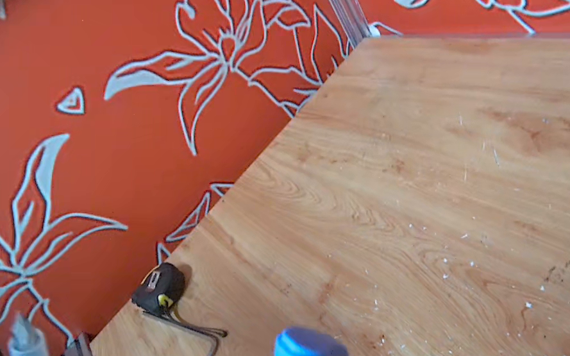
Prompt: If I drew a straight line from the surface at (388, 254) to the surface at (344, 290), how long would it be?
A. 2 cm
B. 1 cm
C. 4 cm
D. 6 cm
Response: D.

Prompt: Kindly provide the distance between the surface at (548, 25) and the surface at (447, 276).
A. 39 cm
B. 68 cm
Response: A.

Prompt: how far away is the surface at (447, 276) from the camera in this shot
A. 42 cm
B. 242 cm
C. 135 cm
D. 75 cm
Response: A.

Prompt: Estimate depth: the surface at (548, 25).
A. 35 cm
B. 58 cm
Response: B.

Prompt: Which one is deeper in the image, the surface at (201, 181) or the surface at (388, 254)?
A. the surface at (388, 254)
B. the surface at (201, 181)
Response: B.

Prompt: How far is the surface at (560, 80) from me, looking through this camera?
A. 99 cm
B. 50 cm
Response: B.

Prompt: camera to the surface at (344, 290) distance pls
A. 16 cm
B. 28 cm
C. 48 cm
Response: C.

